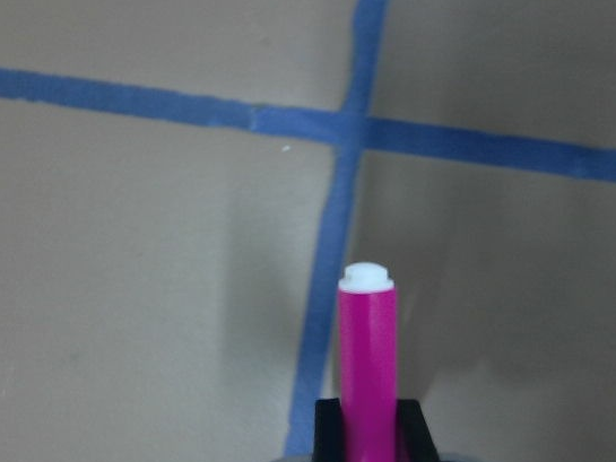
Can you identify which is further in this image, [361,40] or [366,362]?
[361,40]

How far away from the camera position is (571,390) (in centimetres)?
16.5

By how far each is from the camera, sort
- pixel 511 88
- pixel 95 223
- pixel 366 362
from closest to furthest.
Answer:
pixel 366 362 → pixel 511 88 → pixel 95 223

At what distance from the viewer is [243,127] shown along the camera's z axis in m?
0.170

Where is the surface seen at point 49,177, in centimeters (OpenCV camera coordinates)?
(-8.7, -1.8, 18.0)

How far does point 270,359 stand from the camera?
6.95 inches

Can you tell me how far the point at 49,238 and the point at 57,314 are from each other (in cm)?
2.7

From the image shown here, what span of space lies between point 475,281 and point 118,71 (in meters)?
0.134

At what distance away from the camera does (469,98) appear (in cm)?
16.0

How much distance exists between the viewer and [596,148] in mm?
157

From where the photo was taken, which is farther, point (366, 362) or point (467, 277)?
point (467, 277)

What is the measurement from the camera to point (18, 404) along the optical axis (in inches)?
7.49

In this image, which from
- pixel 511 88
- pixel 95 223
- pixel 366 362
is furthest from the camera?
pixel 95 223

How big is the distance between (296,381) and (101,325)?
70 millimetres

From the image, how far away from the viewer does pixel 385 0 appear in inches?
6.28

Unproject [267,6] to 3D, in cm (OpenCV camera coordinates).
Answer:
(-1.2, -6.9, 16.4)

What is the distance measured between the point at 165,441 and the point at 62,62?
0.436 ft

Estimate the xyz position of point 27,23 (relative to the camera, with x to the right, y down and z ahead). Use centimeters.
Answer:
(-9.1, -6.8, 17.5)

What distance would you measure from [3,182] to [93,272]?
0.043 m

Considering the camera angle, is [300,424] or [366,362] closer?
[366,362]

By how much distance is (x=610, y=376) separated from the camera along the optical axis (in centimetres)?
16.3

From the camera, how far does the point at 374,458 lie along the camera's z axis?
129 millimetres

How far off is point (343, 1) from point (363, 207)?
6.3cm
